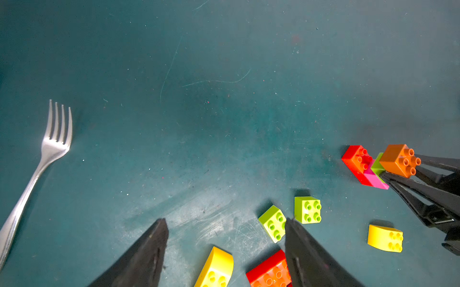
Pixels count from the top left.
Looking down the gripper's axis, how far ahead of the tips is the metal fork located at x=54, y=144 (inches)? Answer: around 3.9 inches
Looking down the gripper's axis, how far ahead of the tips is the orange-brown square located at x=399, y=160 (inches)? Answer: around 4.4 inches
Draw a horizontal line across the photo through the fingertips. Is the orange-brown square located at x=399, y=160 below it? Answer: no
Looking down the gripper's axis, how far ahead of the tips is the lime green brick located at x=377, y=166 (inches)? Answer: around 5.2 inches
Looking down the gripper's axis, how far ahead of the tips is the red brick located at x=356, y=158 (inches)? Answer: around 6.0 inches
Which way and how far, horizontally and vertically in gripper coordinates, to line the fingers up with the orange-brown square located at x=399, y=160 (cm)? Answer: 22.4 centimetres to the right, 2.9 centimetres down
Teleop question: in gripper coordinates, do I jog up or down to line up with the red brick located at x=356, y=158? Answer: down
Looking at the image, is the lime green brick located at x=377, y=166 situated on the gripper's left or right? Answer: right
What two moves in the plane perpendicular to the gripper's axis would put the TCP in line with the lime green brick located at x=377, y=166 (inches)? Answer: 8.8 inches to the right, 2.1 inches down
